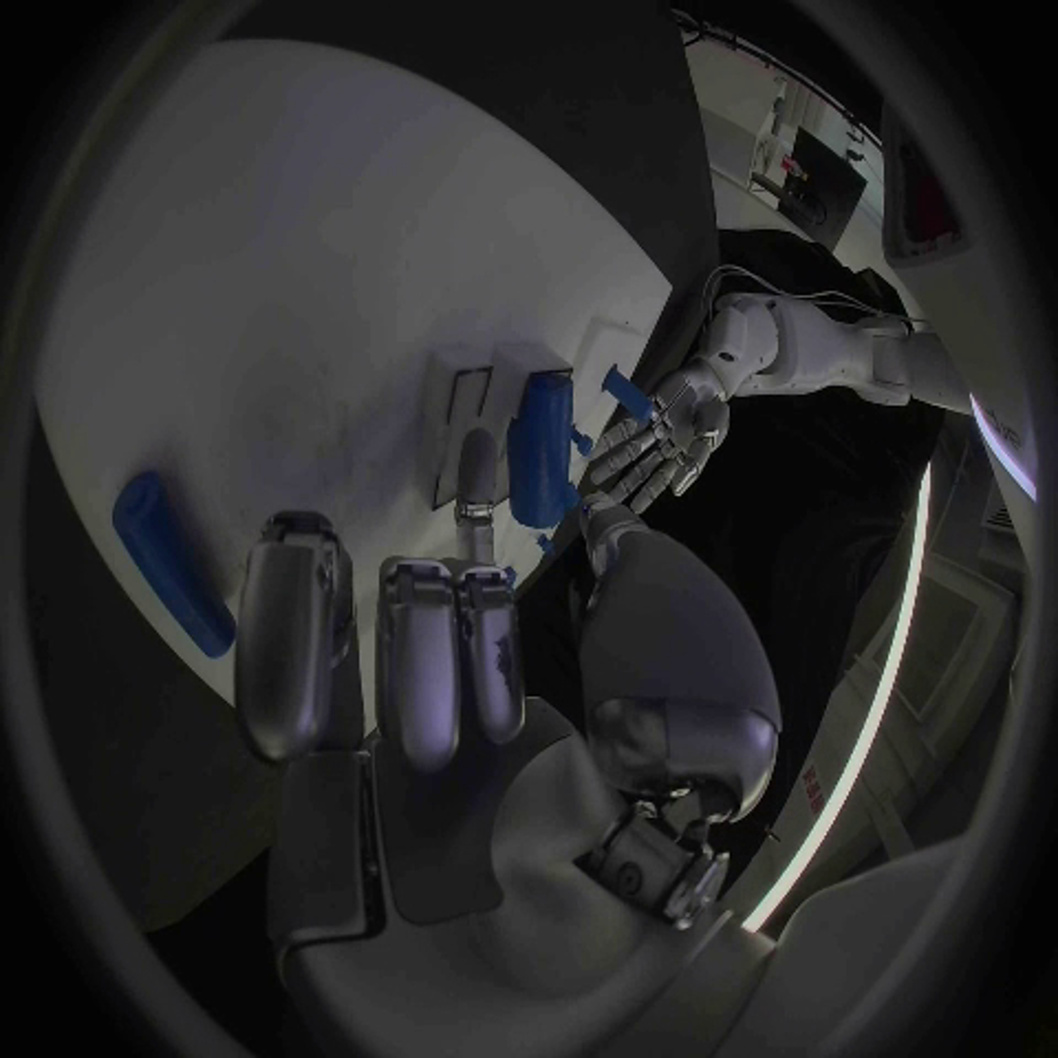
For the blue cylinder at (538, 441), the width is 3 centimeters.
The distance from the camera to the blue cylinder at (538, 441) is 13 centimeters.
